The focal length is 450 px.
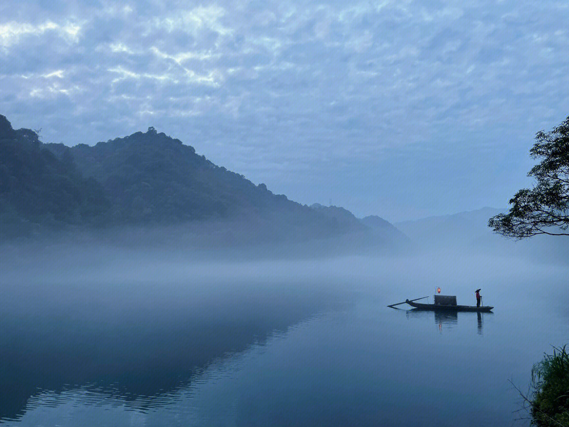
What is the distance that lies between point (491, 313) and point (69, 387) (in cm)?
5323

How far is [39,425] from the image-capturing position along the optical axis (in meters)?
22.8

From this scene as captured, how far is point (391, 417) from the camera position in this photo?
23.5 m

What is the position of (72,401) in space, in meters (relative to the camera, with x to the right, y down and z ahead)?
(-12.50, 11.07, 26.41)

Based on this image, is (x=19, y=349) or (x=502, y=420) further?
(x=19, y=349)

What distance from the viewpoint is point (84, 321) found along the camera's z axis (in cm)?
5841

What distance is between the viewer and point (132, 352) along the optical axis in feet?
130

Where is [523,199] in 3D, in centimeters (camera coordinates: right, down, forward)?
(1262, -74, 2366)

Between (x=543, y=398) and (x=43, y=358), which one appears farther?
(x=43, y=358)

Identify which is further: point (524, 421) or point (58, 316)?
point (58, 316)

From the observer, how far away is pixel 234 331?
50188 millimetres

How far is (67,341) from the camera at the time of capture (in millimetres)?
45250

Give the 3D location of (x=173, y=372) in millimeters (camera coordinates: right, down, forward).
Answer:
(-8092, 11573, 32531)

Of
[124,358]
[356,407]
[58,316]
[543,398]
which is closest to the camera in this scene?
[543,398]

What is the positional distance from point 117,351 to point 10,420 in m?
17.1

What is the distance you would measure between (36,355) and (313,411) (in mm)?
27649

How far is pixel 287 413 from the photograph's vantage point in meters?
24.4

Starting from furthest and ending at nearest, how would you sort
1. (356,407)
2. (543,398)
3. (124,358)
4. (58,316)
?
(58,316) > (124,358) > (356,407) > (543,398)

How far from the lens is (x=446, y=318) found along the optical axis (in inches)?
2221

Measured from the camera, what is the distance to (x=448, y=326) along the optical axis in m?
51.2

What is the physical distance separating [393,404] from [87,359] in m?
25.4

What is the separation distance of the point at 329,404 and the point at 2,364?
27.1 meters

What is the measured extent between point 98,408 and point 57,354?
17042 mm
